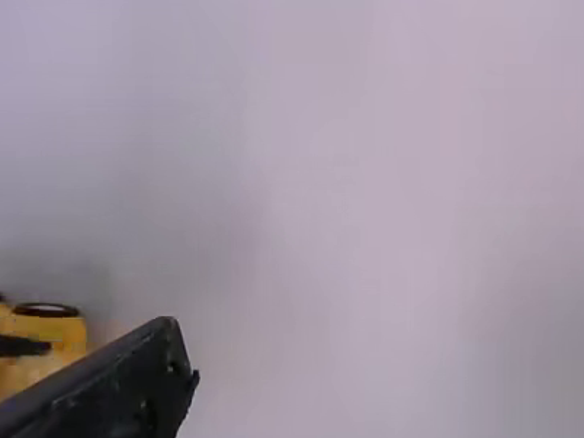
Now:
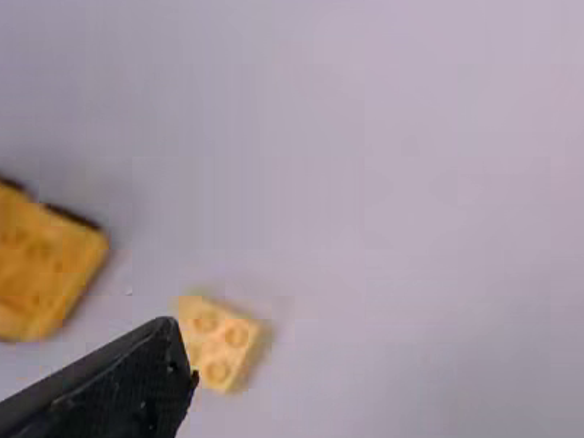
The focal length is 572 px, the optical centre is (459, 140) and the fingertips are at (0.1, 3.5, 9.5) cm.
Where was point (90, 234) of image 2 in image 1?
[67, 321]
